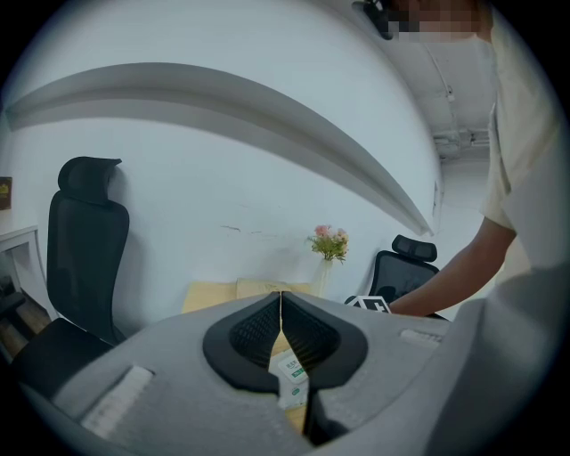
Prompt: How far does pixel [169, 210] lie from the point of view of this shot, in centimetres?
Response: It's roughly 40.1 centimetres from the lens.

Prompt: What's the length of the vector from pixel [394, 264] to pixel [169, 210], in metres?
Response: Close to 1.475 metres.

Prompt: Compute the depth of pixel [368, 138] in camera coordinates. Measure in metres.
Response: The depth is 0.540 metres.

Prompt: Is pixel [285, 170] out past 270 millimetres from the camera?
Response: Yes

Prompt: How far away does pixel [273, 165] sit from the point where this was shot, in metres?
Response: Somewhere near 0.540 metres.

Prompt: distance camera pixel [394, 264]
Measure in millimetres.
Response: 914 millimetres from the camera.

